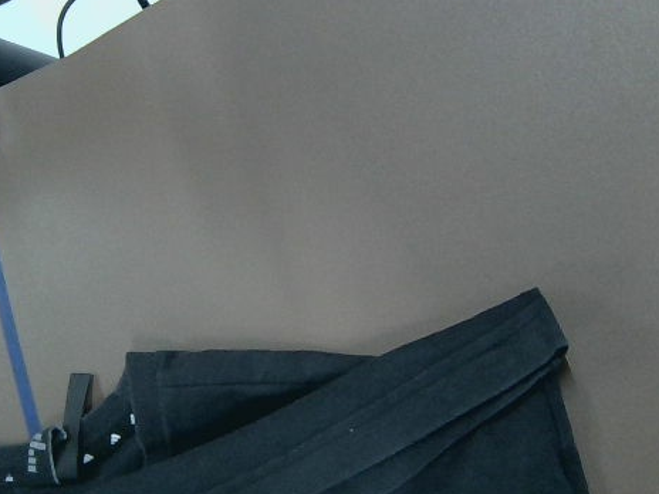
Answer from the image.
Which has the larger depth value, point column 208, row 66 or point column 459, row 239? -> point column 208, row 66
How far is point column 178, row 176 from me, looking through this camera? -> 34.3 cm
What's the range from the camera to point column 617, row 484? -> 25.3 cm
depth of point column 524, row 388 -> 26.7 cm
